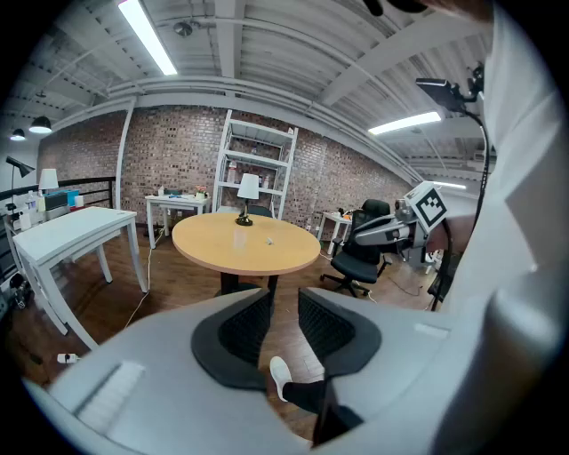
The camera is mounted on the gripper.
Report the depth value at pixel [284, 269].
0.54 meters
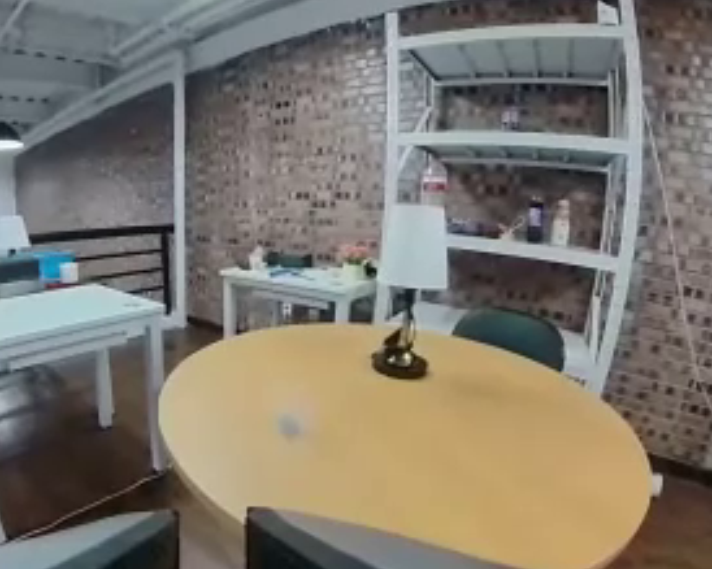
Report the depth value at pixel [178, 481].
1.41 meters
